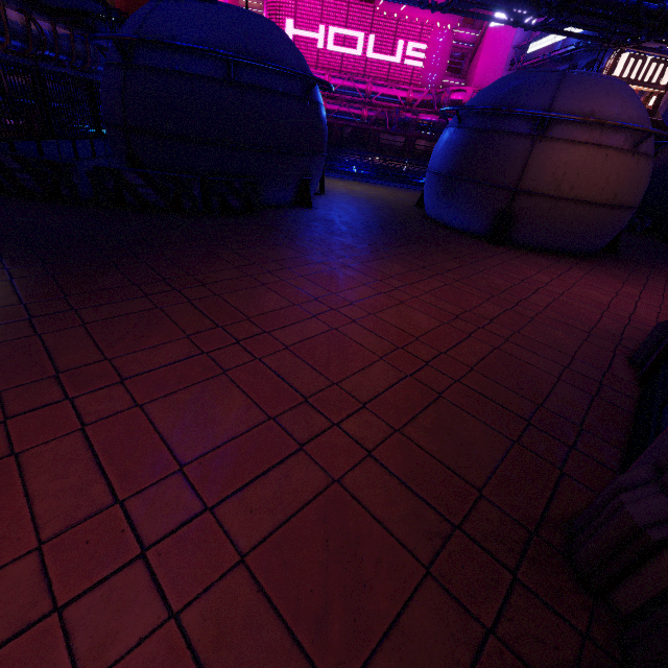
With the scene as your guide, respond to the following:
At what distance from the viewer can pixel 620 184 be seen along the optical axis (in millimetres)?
10180

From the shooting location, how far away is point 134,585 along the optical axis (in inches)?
78.1

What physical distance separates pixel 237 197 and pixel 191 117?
230 centimetres

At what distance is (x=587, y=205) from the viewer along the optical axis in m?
10.3

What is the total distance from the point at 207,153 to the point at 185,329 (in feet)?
24.7

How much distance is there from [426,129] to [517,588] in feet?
135

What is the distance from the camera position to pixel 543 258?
10539 millimetres

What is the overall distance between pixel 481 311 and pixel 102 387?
590 cm

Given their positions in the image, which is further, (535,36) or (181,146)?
(535,36)

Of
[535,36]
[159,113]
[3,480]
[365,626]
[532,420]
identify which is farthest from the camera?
[535,36]

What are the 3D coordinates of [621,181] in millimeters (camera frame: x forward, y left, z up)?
(10141, -8730, 4643)

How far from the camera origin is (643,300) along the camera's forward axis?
8.27 m

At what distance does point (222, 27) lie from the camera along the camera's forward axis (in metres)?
9.03

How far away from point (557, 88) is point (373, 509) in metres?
13.2

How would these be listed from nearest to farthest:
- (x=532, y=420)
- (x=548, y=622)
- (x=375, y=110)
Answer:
(x=548, y=622), (x=532, y=420), (x=375, y=110)

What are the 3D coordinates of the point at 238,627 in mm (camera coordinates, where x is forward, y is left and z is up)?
(1885, 539, -1658)

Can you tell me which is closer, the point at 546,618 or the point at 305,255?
the point at 546,618

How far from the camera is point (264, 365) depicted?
12.9 feet

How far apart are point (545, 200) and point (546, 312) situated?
5.81 meters

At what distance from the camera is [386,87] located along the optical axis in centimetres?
3984

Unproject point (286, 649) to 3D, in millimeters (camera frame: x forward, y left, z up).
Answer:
(1835, 261, -1735)

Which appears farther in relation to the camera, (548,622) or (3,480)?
(3,480)

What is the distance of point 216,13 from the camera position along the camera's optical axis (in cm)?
913
